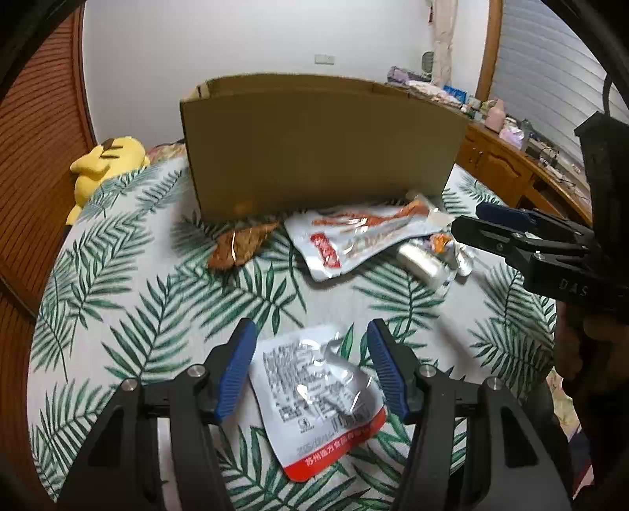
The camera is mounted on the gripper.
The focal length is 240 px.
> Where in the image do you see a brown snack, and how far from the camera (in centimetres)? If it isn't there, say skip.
(x=239, y=247), 17.8 centimetres
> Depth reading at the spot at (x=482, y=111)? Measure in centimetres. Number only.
119.6
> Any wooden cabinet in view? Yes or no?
yes
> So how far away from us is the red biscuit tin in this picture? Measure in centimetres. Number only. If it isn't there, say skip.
skip
